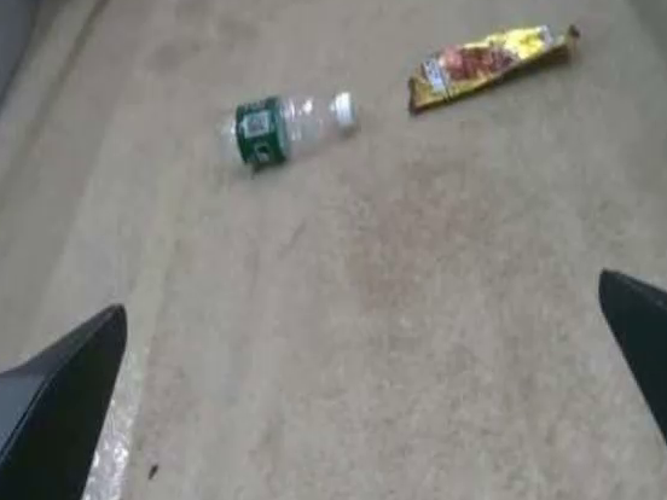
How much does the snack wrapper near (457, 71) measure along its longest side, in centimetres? approx. 18.0 cm
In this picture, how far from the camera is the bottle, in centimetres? approx. 74.3 cm
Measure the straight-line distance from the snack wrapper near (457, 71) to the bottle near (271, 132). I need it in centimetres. approx. 23.8 cm
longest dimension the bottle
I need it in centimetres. approx. 16.7 cm
